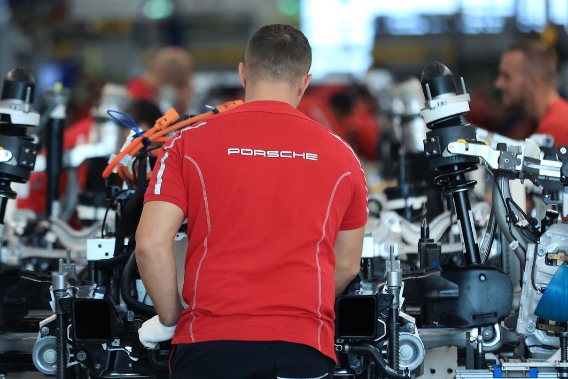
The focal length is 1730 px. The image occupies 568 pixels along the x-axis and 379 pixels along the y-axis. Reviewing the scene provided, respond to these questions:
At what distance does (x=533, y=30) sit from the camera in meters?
30.4

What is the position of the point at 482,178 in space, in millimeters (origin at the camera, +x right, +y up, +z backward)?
(1495, 81, -13043)

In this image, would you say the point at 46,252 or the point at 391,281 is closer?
the point at 391,281

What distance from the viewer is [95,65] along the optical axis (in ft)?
131

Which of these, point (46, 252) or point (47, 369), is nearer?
point (47, 369)

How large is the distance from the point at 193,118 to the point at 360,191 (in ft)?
6.77

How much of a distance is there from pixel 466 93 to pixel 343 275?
5.90 ft

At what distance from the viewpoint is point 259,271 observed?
18.2 feet

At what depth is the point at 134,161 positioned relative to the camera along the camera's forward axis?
26.7 ft

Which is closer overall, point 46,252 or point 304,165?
point 304,165

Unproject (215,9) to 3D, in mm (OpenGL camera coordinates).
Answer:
(-1557, 4056, -39067)

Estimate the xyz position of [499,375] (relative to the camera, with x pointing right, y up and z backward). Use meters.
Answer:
(0.92, -0.79, -7.38)

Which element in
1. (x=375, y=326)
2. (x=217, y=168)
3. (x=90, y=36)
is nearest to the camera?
(x=217, y=168)

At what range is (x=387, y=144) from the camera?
1652cm

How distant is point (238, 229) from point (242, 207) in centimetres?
7

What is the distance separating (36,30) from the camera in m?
38.0

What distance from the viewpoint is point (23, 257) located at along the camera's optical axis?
1079cm

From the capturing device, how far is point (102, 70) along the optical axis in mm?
39340

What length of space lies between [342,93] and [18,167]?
18.0 metres

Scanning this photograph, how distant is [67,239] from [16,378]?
2.06 m

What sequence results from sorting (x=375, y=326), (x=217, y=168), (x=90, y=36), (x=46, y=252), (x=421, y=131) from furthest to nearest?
(x=90, y=36), (x=421, y=131), (x=46, y=252), (x=375, y=326), (x=217, y=168)

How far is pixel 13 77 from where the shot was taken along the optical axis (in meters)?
8.40

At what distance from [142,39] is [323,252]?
33.9 m
